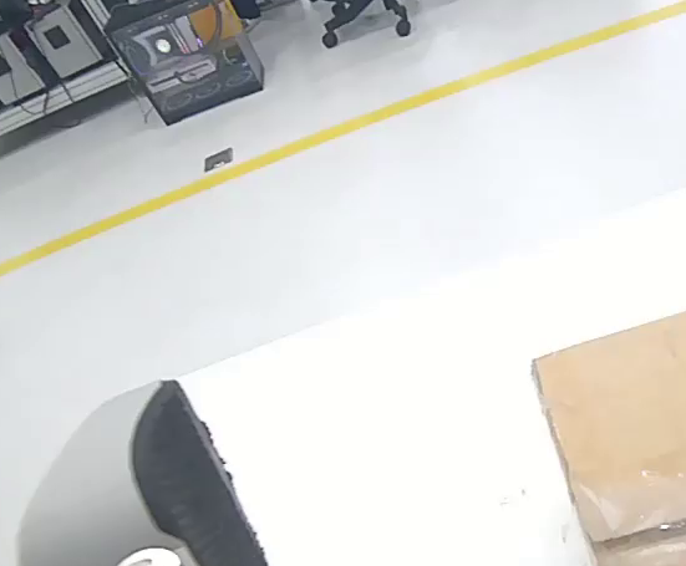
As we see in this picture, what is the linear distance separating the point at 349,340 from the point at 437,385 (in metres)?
0.124

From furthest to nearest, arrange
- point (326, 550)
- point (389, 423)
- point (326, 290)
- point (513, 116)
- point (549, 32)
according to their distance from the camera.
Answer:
point (549, 32), point (513, 116), point (326, 290), point (389, 423), point (326, 550)

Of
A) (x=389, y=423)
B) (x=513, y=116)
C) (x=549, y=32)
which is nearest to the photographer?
(x=389, y=423)

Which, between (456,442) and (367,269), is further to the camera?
(367,269)

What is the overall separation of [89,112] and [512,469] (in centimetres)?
331.8

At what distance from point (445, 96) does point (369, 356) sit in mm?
1838

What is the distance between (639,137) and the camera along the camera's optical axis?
66.56 inches

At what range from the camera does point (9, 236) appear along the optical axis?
269.8 centimetres

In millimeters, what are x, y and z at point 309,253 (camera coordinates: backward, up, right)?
(-1881, 85, -94)

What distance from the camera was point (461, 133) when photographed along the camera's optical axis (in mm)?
2043

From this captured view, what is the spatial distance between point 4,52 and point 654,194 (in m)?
2.876

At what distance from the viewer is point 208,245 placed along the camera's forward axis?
83.45 inches

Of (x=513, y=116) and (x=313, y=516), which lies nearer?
(x=313, y=516)

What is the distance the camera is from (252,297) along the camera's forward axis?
6.001 ft

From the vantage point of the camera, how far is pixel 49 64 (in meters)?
3.165

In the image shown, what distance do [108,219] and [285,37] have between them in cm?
129.0

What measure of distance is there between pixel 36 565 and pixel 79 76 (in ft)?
11.329

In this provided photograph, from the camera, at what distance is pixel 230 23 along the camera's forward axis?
2785mm

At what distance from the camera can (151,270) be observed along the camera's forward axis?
213.7 centimetres

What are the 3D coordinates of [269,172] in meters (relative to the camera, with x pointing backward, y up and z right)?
(-2.311, 0.379, -0.245)

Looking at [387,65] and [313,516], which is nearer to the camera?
[313,516]

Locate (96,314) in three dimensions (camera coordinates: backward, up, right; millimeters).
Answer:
(-2080, -108, -755)

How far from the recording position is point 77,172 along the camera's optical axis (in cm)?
289.8
